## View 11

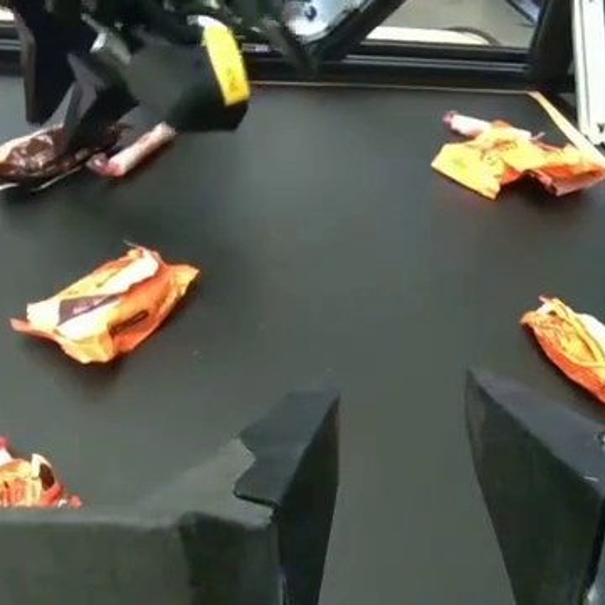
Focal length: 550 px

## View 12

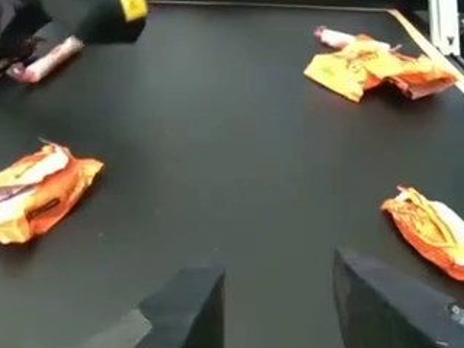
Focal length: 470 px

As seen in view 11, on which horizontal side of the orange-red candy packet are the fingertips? right
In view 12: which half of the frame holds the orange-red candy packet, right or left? left
